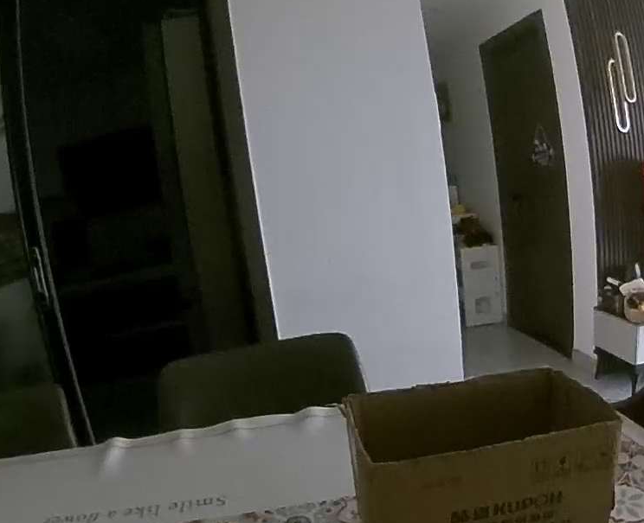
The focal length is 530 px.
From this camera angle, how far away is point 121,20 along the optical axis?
5.345 feet

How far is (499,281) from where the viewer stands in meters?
3.792

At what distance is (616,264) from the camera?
8.480ft

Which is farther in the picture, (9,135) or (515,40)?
(515,40)

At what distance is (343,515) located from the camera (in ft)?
1.814

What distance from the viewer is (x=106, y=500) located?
651 millimetres

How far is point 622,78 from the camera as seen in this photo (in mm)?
2429

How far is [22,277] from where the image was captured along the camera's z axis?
1.645 metres

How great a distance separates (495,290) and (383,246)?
7.933 feet

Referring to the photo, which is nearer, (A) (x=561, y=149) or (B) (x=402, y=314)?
(B) (x=402, y=314)

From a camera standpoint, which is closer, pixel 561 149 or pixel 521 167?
pixel 561 149

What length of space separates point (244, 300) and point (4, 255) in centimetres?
87.1

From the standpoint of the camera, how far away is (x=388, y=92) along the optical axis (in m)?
1.606

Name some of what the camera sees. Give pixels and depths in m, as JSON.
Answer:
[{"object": "open brown cardboard box", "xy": [488, 494], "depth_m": 0.384}]

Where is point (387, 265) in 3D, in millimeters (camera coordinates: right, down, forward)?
(203, 11, 1666)

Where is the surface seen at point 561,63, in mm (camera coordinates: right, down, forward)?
(1284, -1163, 2604)

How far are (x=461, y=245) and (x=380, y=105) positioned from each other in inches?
98.80

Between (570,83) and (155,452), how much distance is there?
271.2 centimetres
